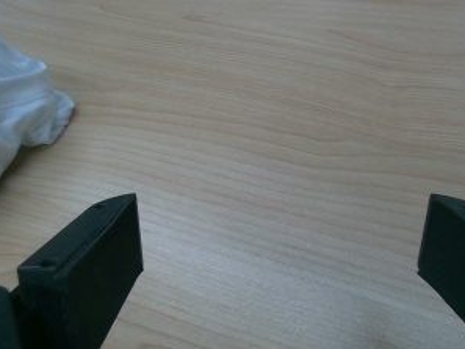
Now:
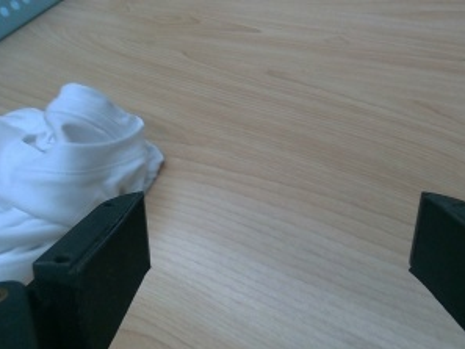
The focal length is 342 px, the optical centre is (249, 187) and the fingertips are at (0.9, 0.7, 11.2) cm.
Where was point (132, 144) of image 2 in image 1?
[30, 84]
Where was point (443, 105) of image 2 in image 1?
[355, 31]
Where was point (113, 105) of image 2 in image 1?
[8, 48]
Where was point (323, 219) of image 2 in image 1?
[235, 145]
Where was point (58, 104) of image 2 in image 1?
out of view
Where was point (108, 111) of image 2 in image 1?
[1, 53]
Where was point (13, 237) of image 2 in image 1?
out of view
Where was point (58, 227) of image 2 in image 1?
out of view
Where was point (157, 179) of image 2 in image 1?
[68, 126]
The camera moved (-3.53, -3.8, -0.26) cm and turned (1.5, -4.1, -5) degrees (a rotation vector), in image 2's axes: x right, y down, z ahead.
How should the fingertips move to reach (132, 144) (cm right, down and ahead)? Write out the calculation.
Same point in image 1: (30, 84)
Lens distortion: small
With the camera's turn undone = (30, 84) rotated by (-1.5, 4.1, 5) degrees = (73, 81)
Parallax in y = 81 - 144 = -63 px
Pixels from centre = 81 - 187 = -106 px
Depth = (focal length * move down - pixels from centre * move ahead) / parallax = (342 * (-3.8) - (-106) * (-0.26)) / (-63) = (-1299.6 - 27.56) / (-63) = -1327.16 / (-63) = 21.1 cm
Right of the camera = (x - centre x) * depth / focal length = (132 - 249) * 21.1 / 342 = -7.2 cm
Down from the camera = (y - centre y) * depth / focal length = (144 - 187) * 21.1 / 342 = -2.7 cm
Offset = (right, down, depth) - fingertips = (-7.2, -2.7, 21.1) - (0.9, 0.7, 11.2) = (-8.1, -3.4, 9.9) cm
Would closing now pinch that exact spot? no
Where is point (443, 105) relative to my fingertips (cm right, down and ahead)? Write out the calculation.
Same point in image 1: (355, 31)
Lens distortion: small
With the camera's turn undone = (355, 31) rotated by (-1.5, 4.1, 5) degrees = (394, 49)
Parallax in y = 49 - 105 = -56 px
Pixels from centre = 49 - 187 = -138 px
Depth = (focal length * move down - pixels from centre * move ahead) / parallax = (342 * (-3.8) - (-138) * (-0.26)) / (-56) = (-1299.6 - 35.88) / (-56) = -1335.48 / (-56) = 23.8 cm
Right of the camera: about 13.6 cm
Down from the camera: about -5.8 cm
Offset = (right, down, depth) - fingertips = (13.6, -5.8, 23.8) - (0.9, 0.7, 11.2) = (12.7, -6.5, 12.6) cm
Would closing now pinch that exact spot? no
